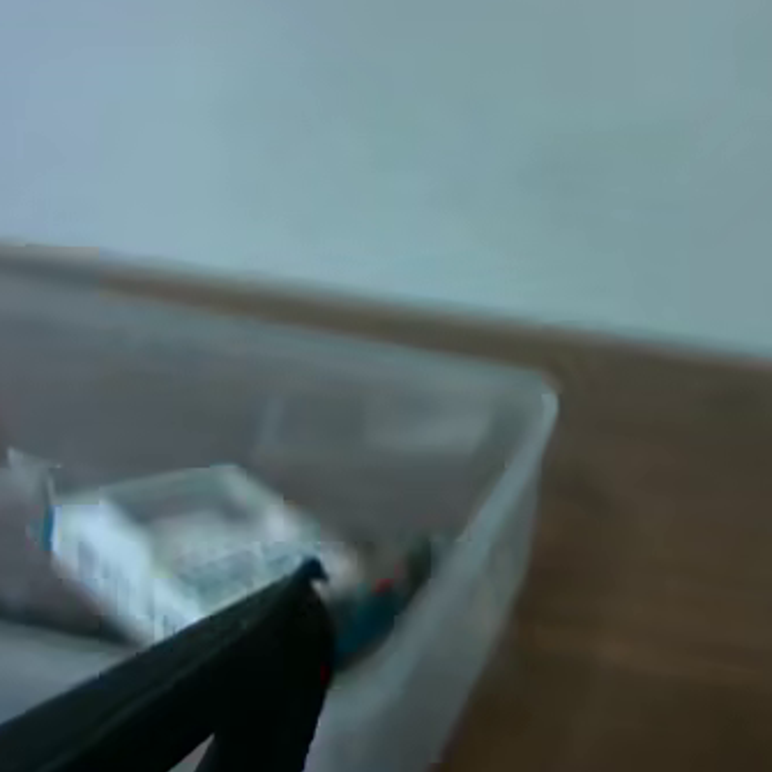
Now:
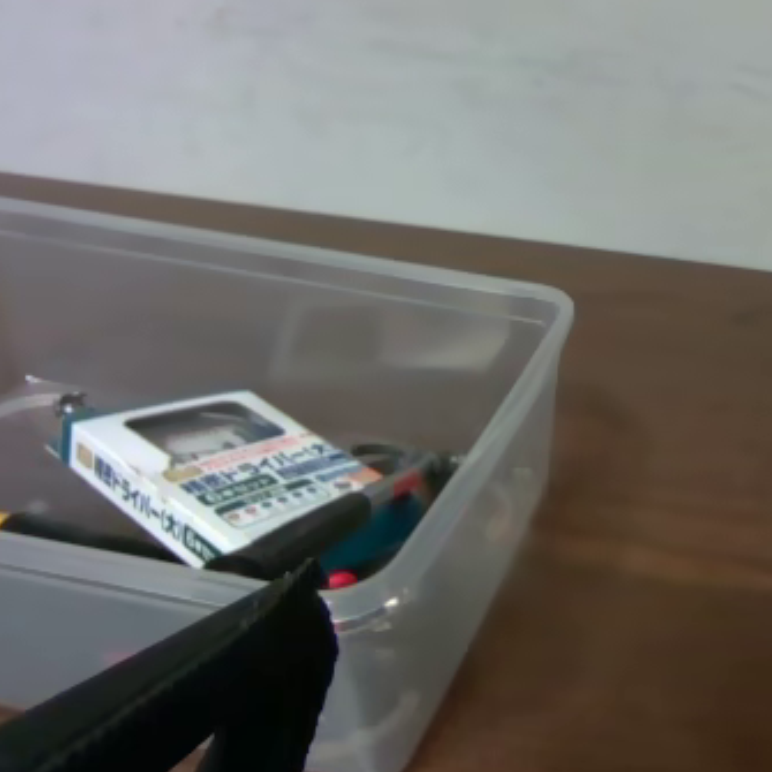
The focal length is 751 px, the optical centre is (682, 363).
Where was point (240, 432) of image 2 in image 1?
[226, 506]
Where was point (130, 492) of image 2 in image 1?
[110, 572]
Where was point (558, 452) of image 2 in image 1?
[539, 536]
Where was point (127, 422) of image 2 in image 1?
[112, 496]
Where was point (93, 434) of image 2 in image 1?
[76, 509]
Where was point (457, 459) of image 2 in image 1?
[438, 542]
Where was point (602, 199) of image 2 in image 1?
[588, 283]
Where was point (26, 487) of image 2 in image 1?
[3, 570]
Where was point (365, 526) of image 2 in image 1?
[343, 611]
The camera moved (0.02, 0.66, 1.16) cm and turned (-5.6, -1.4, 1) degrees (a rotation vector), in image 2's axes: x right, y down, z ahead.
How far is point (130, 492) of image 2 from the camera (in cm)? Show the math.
In image 1: (110, 572)
Lens distortion: too large to triangulate
Estimated depth ≈ 27.9 cm
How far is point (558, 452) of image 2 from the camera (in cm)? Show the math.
In image 1: (539, 536)
Lens distortion: small
Without the rotation = (539, 536) rotated by (5.6, 1.4, -1) degrees = (563, 462)
Shift in y = 462 − 452 = 10 px
Pixels from centre = 462 − 363 = 99 px
Depth = (focal length × move down − pixels from centre × move ahead) / shift = (751 × 0.66 − 99 × 1.16) / 10 = (495.66 − 114.84) / 10 = 380.82 / 10 = 38.1 cm
